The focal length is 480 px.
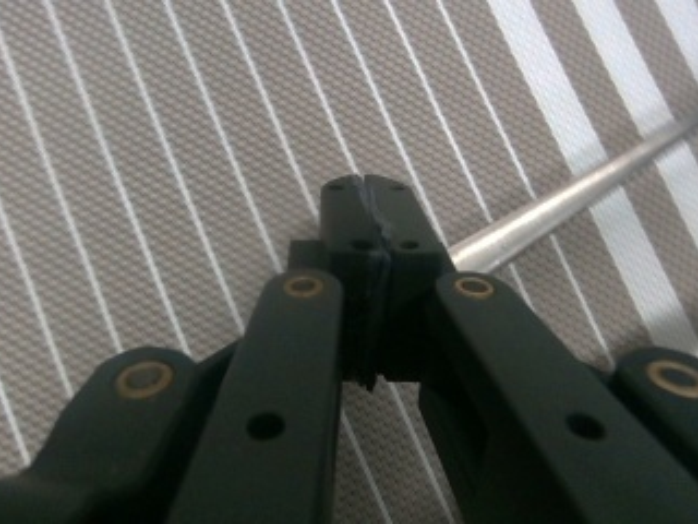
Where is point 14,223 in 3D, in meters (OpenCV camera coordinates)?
(-0.070, -0.008, 0.096)

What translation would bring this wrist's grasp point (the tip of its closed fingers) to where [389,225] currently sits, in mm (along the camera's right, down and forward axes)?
(7, -2, -21)

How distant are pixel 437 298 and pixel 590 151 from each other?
6.9cm

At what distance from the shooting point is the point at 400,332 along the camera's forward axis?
8.5 cm

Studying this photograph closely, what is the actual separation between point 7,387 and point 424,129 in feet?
0.346

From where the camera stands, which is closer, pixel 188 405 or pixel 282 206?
pixel 188 405

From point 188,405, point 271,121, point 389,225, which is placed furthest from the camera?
point 271,121

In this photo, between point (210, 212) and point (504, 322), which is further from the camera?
point (210, 212)

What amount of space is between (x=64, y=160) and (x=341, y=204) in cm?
6.1

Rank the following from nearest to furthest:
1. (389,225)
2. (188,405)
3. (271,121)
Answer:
1. (188,405)
2. (389,225)
3. (271,121)

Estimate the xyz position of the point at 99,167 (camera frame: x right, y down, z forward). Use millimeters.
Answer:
(-54, -21, 100)

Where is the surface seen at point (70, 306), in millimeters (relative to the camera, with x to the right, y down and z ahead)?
(-58, 9, 96)

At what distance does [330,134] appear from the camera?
4.29 inches

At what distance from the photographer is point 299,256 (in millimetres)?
89

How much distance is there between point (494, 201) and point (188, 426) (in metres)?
0.084

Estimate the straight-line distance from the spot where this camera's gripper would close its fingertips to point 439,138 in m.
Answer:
0.033

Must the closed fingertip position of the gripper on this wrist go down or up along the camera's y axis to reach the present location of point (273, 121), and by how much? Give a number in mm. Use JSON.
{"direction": "up", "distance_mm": 28}

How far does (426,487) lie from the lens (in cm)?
10.2

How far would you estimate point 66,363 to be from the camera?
9.4cm

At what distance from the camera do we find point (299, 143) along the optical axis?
0.353 feet

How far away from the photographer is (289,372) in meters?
0.060

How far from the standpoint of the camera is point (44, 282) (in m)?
0.095

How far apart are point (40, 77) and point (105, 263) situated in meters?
0.044

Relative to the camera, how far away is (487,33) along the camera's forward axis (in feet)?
0.388

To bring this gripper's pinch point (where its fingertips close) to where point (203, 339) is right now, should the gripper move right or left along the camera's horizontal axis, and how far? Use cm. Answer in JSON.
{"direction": "left", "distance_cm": 3.1}

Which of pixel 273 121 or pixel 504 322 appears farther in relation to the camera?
pixel 273 121

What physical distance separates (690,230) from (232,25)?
0.121 m
